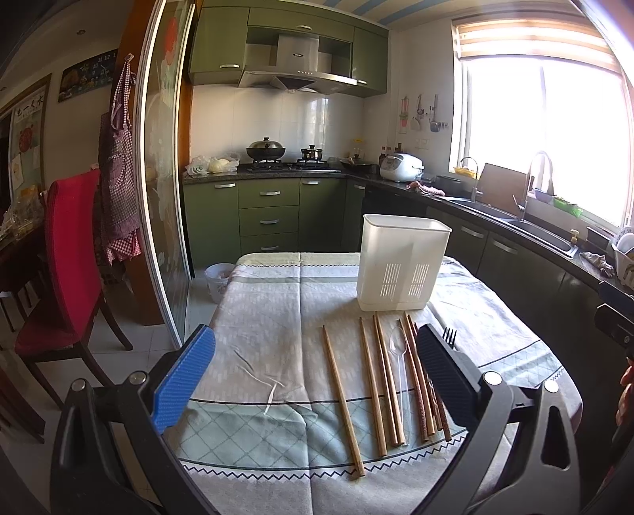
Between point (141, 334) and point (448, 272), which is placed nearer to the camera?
point (448, 272)

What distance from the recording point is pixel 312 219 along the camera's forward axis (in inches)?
76.99

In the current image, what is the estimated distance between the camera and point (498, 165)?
1171 millimetres

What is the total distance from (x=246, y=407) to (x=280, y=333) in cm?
13.7

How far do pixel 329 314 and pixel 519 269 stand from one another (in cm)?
85.0

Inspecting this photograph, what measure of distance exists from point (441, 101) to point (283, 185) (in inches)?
56.89

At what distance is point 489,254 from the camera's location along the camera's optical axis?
851 millimetres

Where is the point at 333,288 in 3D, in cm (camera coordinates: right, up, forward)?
(3.7, -5.7, 47.8)

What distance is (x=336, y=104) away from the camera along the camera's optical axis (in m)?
2.105

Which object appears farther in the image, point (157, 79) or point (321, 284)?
point (157, 79)

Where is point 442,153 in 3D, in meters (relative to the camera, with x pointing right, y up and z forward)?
(0.982, 0.819, 1.569)

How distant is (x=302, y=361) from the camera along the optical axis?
1.004 ft

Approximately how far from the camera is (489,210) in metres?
1.158

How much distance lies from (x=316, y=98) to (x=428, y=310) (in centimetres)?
232.0

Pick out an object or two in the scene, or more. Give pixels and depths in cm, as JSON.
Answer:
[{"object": "white slotted utensil holder", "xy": [402, 264], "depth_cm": 37.0}, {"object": "bench", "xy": [269, 317], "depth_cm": 38.6}]

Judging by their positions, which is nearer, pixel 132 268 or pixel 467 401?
pixel 467 401

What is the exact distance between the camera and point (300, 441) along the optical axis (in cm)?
20.0

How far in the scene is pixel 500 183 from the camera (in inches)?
45.21
